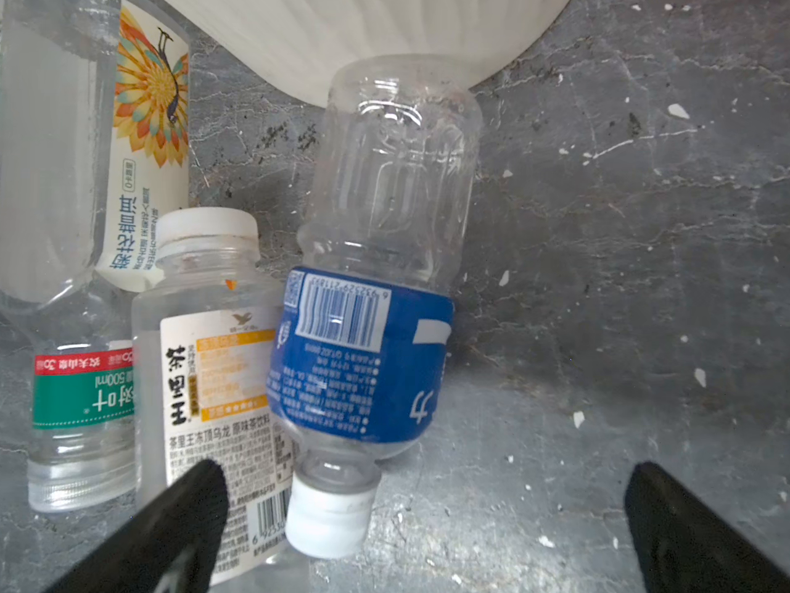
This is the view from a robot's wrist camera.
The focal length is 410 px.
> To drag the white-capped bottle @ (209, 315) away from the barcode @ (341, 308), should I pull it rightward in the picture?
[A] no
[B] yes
[A] no
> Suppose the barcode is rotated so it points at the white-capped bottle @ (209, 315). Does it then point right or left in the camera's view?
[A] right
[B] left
[B] left
